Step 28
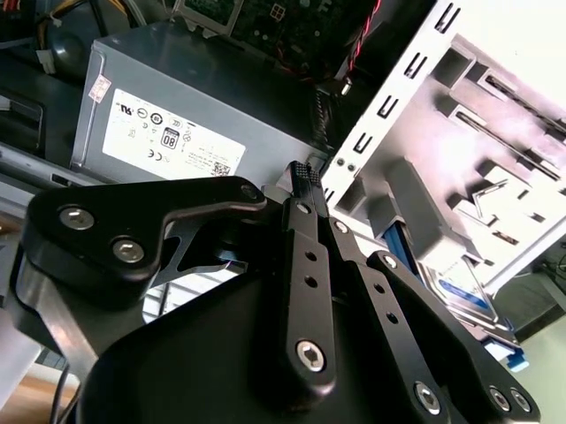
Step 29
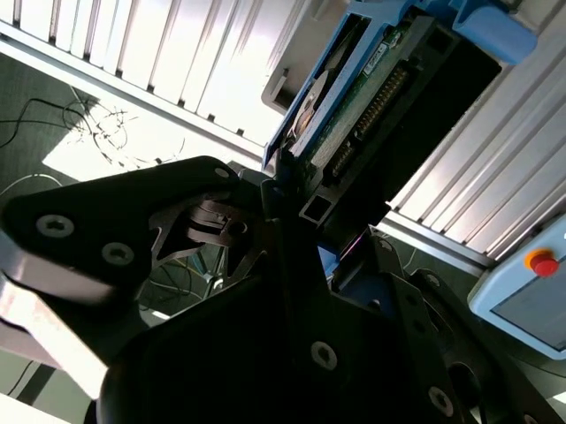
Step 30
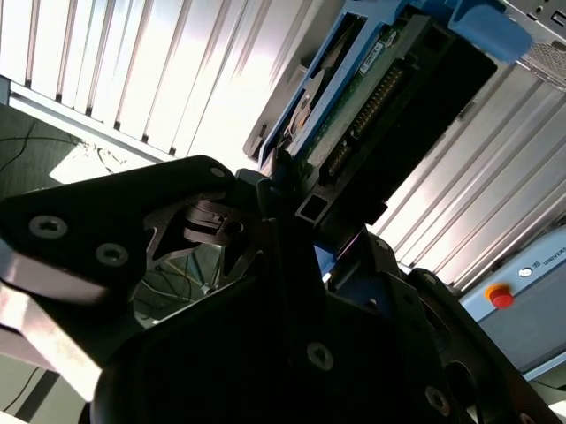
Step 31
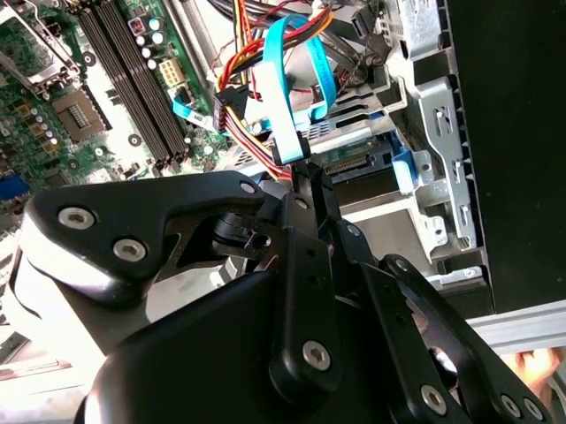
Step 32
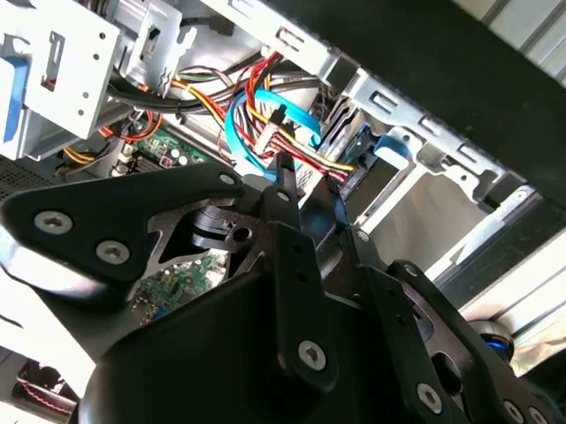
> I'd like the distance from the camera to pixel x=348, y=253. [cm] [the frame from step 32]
11.4 centimeters
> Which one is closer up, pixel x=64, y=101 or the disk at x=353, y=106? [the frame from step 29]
the disk at x=353, y=106
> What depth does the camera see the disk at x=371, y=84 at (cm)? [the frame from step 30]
10.6 centimeters
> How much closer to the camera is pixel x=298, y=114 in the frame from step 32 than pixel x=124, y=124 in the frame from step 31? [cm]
10.4 centimeters
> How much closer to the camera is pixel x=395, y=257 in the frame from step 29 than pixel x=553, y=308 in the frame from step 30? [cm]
41.3 centimeters
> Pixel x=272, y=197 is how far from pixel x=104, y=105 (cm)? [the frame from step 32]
20.9 centimeters
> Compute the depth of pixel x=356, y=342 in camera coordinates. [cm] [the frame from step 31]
8.3 centimeters
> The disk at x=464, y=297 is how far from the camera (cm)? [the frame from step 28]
31.7 centimeters
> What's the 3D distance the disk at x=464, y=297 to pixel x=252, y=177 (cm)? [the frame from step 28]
23.3 centimeters
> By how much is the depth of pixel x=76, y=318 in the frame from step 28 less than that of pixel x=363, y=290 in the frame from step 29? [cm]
4.5 centimeters
